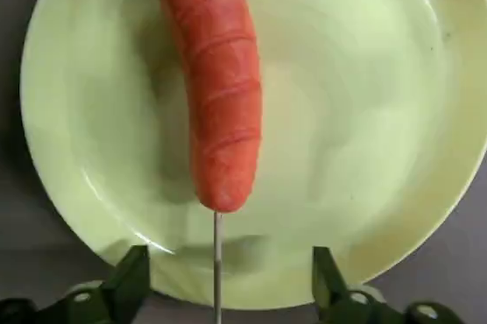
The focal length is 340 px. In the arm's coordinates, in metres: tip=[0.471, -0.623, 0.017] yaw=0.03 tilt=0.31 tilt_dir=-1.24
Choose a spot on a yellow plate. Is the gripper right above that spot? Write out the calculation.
Yellow plate: at (389, 109)
Going straight down, the gripper lands at: (231, 235)
Gap right in the image ≈ 0.073 m
Gap up in the image ≈ 0.064 m
Image right, in the arm's axes = (cos(yaw), sin(yaw)) = (cos(0.03), sin(0.03)) = (1.000, 0.030)
Image up, in the arm's axes = (-sin(yaw), cos(yaw)) = (-0.030, 1.000)
Move = gap right × image right + gap up × image up = 0.073 × (1.000, 0.030) + 0.064 × (-0.030, 1.000) = (0.071, 0.066) m
Target = tip + move = (0.471, -0.623) + (0.071, 0.066) = (0.542, -0.557) m
Length of the move = √(0.071² + 0.066²) = 0.097 m
Lined up (within 0.02 m)? 0.097 ≥ 0.02, so no
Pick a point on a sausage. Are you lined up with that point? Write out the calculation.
Sausage: at (215, 74)
Going straight down, the gripper lands at: (231, 235)
Gap right in the image ≈ -0.002 m
Gap up in the image ≈ 0.086 m
Image right, in the arm's axes = (cos(yaw), sin(yaw)) = (cos(0.03), sin(0.03)) = (1.000, 0.030)
Image up, in the arm's axes = (-sin(yaw), cos(yaw)) = (-0.030, 1.000)
Move = gap right × image right + gap up × image up = -0.002 × (1.000, 0.030) + 0.086 × (-0.030, 1.000) = (-0.005, 0.086) m
Target = tip + move = (0.471, -0.623) + (-0.005, 0.086) = (0.466, -0.537) m
Length of the move = √((-0.005)² + 0.086²) = 0.086 m
Lined up (within 0.02 m)? 0.086 ≥ 0.02, so no
